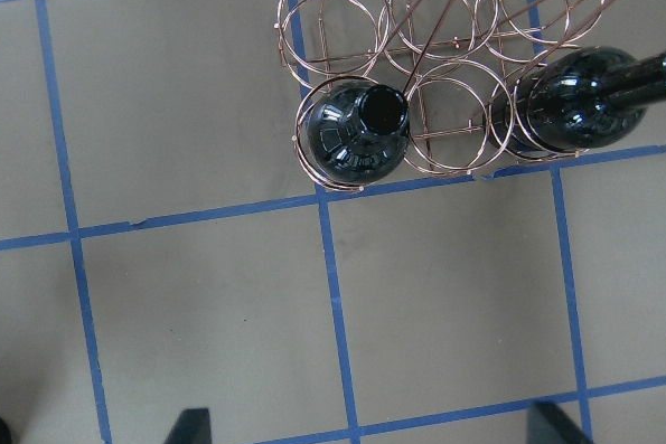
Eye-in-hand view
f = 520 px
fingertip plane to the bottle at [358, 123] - 11 cm.
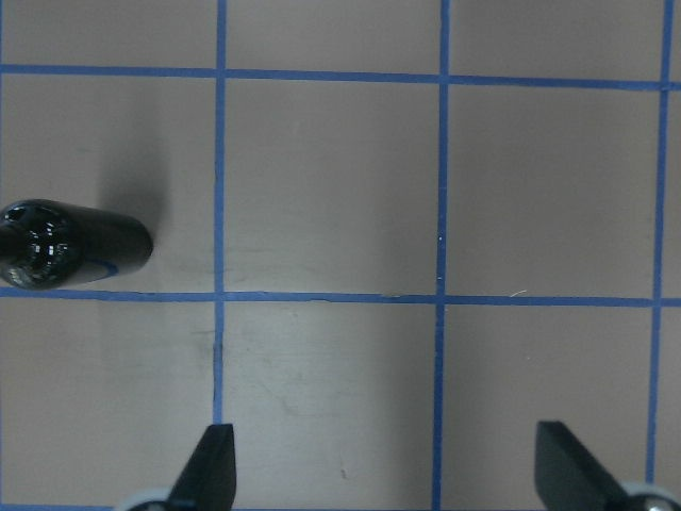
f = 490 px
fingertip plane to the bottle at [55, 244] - 22 cm.
